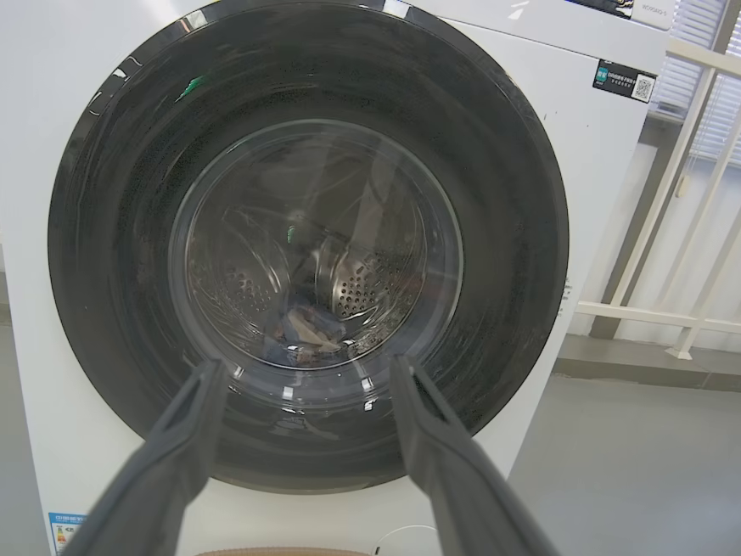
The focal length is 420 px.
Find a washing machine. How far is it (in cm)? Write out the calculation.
Position in the image: (311, 175)
Endpoints: (8, 287), (580, 287)
Apparent span = 580 − 8 = 572 px
Actual span ≈ 55.4 cm
Depth = focal length × actual span ÷ apparent span = 420 × 55.4 ÷ 572 = 40.7 cm
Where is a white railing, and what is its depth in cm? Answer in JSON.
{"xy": [730, 247], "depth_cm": 101.6}
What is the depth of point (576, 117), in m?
0.372
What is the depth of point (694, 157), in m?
0.968
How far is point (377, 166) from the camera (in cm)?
36.9
